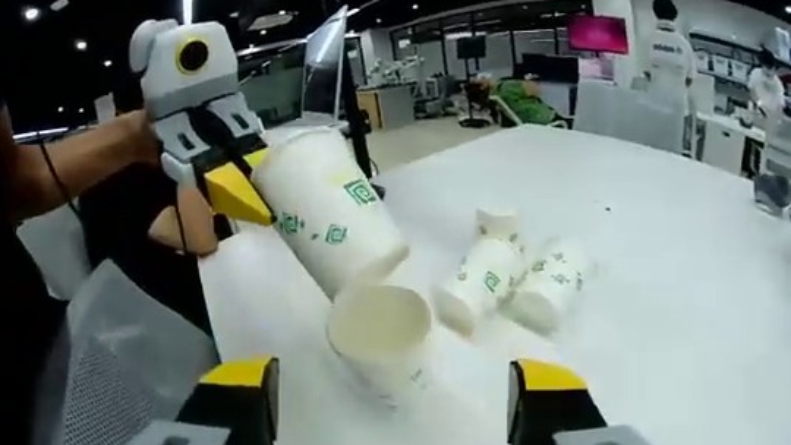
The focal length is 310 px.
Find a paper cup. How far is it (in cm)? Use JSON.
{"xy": [336, 224], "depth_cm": 15.1}
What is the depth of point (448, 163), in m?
0.787
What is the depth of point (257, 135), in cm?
19.6
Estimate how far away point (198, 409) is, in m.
0.063
